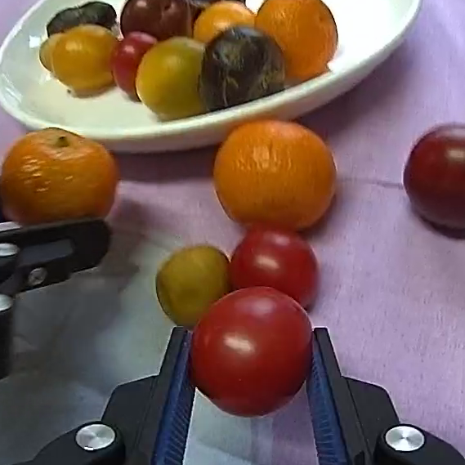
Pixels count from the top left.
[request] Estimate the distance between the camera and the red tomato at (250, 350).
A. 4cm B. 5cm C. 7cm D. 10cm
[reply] D. 10cm
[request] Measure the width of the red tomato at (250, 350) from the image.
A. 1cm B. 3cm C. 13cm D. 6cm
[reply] B. 3cm
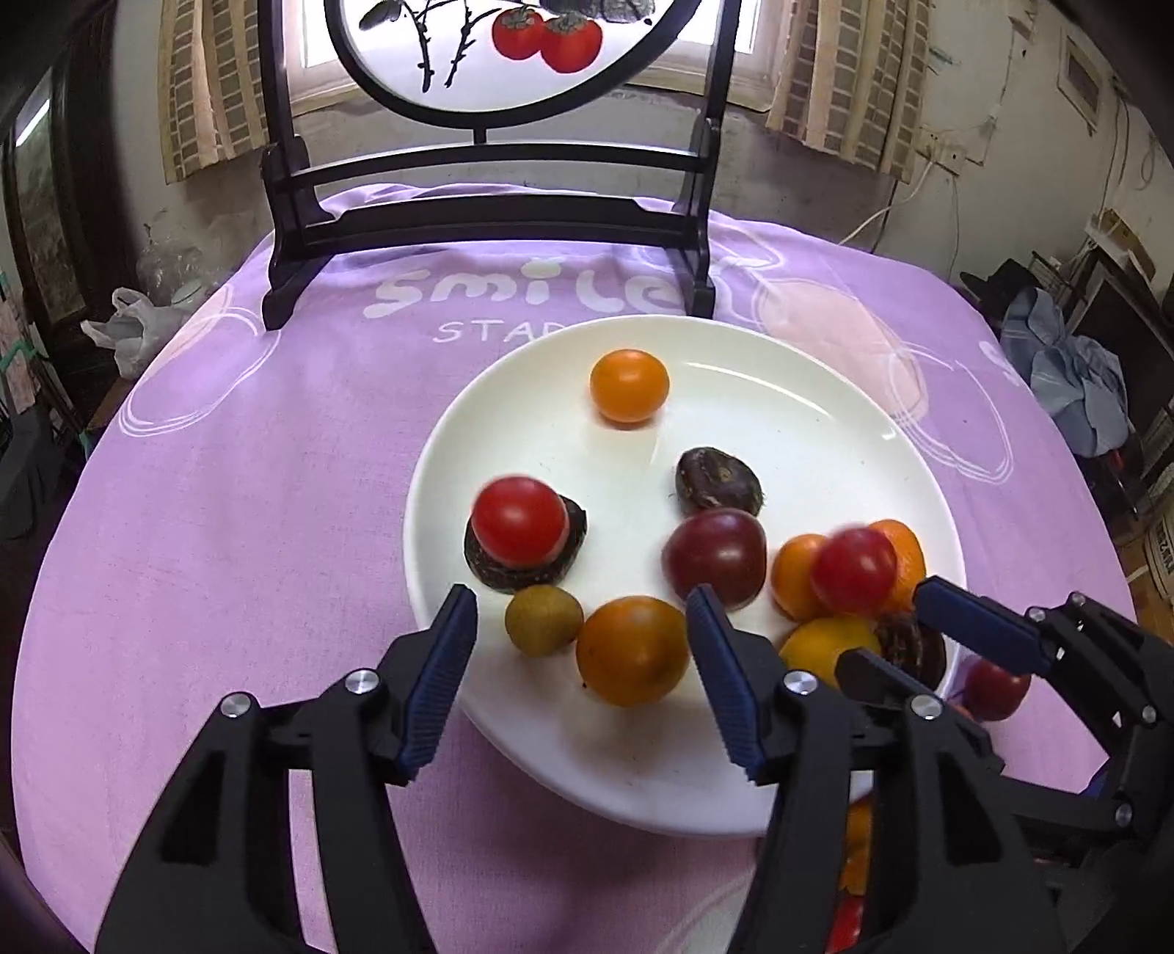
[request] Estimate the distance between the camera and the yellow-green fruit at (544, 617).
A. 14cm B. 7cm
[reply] A. 14cm
